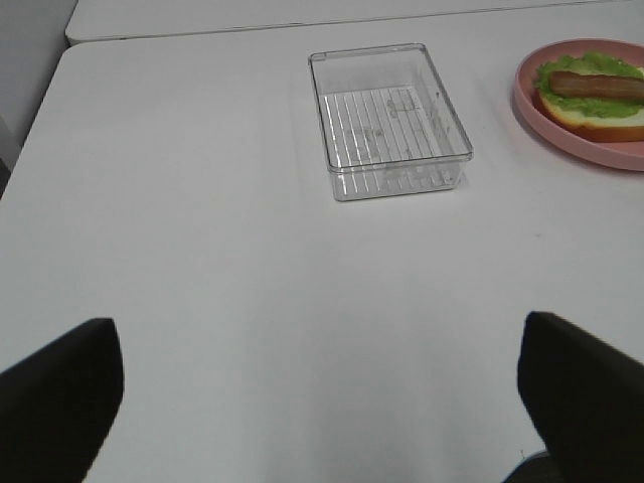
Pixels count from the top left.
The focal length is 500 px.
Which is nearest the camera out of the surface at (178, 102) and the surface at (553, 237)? surface at (553, 237)
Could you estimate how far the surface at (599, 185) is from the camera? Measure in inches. 19.1
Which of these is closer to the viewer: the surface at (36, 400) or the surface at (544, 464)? surface at (36, 400)
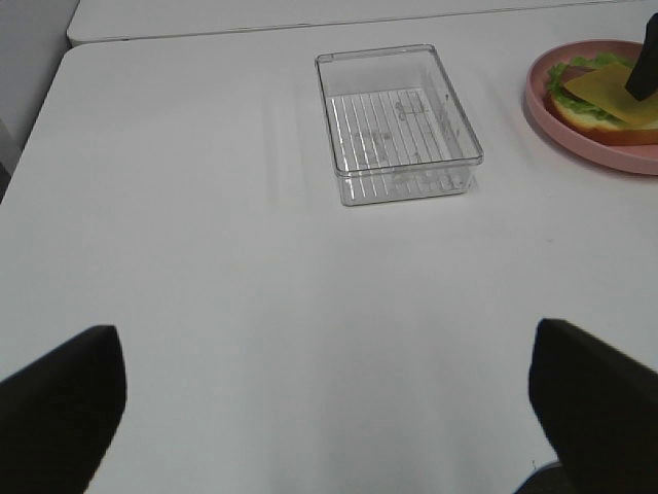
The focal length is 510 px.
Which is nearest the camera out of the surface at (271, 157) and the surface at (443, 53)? surface at (271, 157)
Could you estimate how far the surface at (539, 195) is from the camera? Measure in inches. 19.0
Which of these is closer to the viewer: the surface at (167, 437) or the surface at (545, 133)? surface at (167, 437)
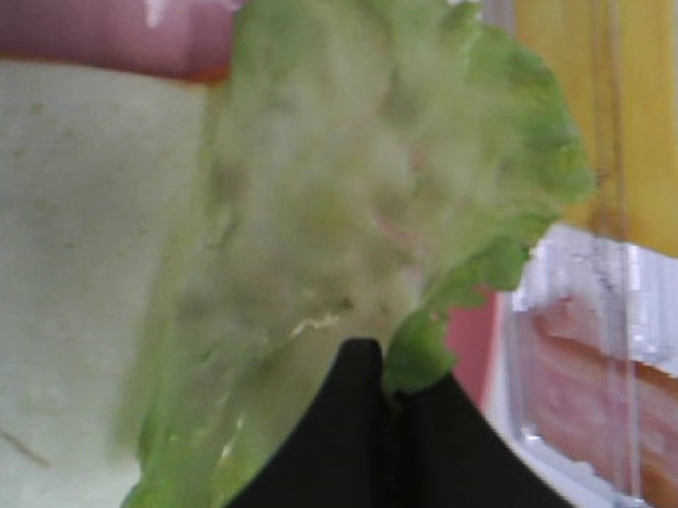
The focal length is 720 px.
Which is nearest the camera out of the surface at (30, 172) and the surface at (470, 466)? surface at (470, 466)
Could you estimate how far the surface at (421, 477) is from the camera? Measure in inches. 3.2
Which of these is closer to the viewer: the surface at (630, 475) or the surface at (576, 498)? surface at (630, 475)
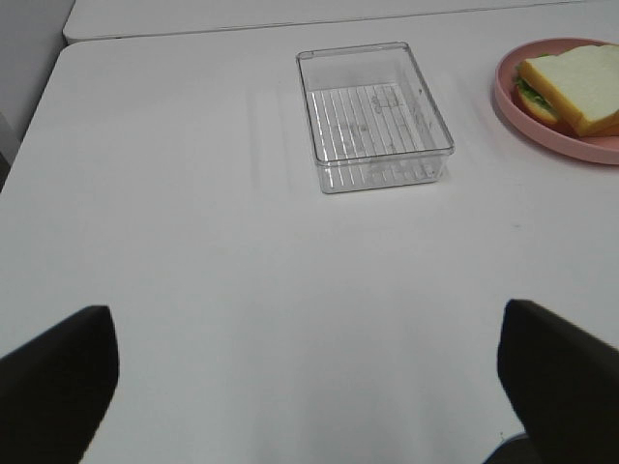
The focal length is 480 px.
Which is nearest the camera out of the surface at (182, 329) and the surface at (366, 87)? surface at (182, 329)
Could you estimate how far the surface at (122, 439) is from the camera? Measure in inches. 13.2
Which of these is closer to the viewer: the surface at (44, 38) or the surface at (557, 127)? surface at (557, 127)
